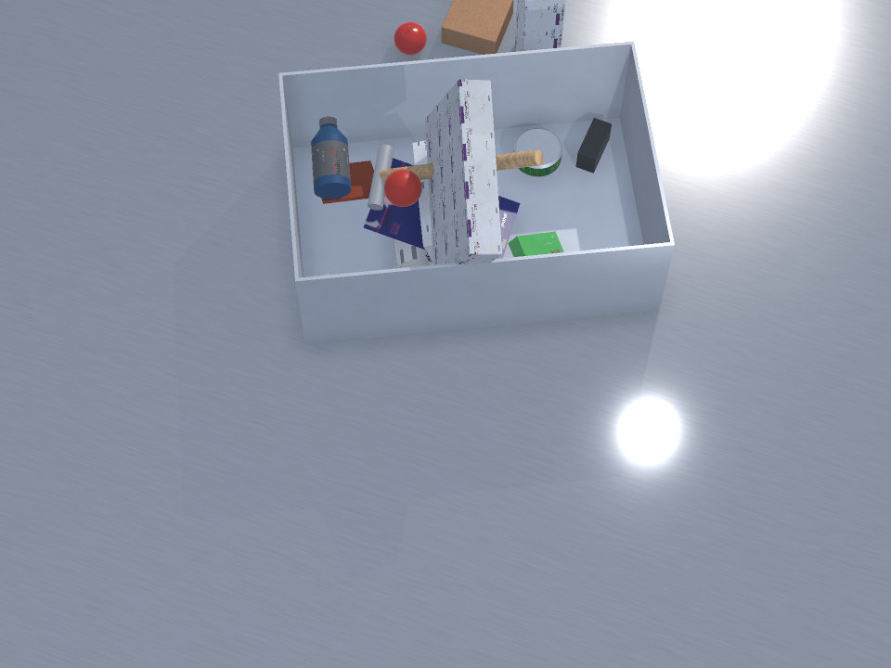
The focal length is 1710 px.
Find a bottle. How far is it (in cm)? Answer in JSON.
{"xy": [330, 160], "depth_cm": 283.6}
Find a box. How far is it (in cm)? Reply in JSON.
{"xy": [463, 176], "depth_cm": 264.2}
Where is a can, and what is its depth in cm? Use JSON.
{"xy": [542, 143], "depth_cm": 300.0}
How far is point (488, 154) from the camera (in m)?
2.653
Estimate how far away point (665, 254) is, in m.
2.720
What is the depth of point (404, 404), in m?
2.811
